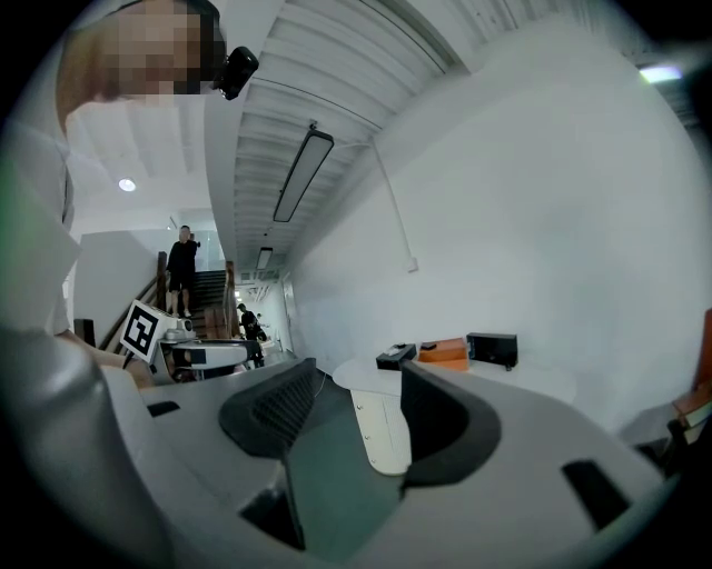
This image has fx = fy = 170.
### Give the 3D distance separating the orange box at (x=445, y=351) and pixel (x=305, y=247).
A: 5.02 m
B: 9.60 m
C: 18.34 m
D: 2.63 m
D: 2.63 m

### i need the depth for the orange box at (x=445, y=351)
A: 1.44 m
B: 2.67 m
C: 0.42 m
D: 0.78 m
D: 0.78 m

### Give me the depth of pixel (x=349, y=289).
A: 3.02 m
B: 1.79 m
B: 1.79 m

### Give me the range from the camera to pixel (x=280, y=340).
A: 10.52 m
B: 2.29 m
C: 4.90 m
C: 4.90 m

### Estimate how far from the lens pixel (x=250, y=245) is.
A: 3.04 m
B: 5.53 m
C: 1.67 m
A: 3.04 m

